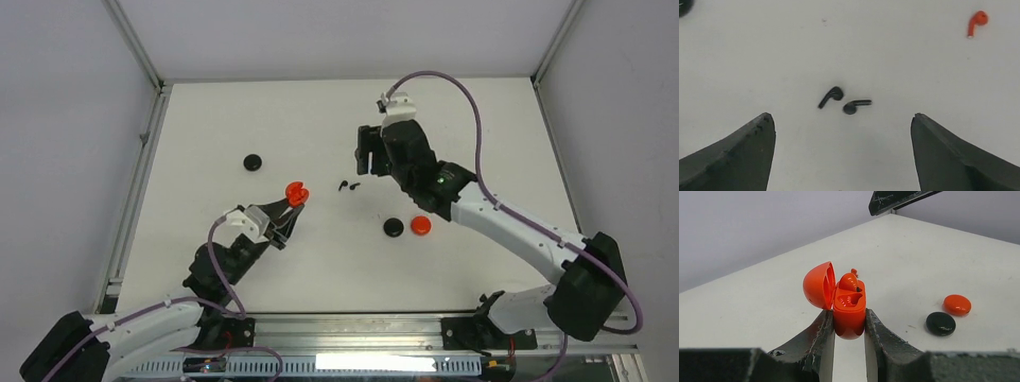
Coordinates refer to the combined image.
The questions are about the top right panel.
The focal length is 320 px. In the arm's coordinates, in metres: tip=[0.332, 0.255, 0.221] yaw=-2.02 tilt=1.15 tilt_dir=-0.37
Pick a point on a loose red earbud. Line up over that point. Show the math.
Loose red earbud: at (977, 22)
Where the gripper would land: (877, 147)
Offset right in the image ≈ 0.112 m
Offset up in the image ≈ 0.133 m
Image right, in the arm's axes = (cos(yaw), sin(yaw)) = (cos(-2.02), sin(-2.02)) = (-0.434, -0.901)
Image up, in the arm's axes = (-sin(yaw), cos(yaw)) = (0.901, -0.434)
Move = offset right * image right + offset up * image up = 0.112 * (-0.434, -0.901) + 0.133 * (0.901, -0.434) = (0.071, -0.159) m
Goal = tip + move = (0.332, 0.255) + (0.071, -0.159) = (0.403, 0.096) m
Length of the move = sqrt(0.071^2 + (-0.159)^2) = 0.174 m
Already lined up (within 0.02 m)? 0.174 >= 0.02, so no
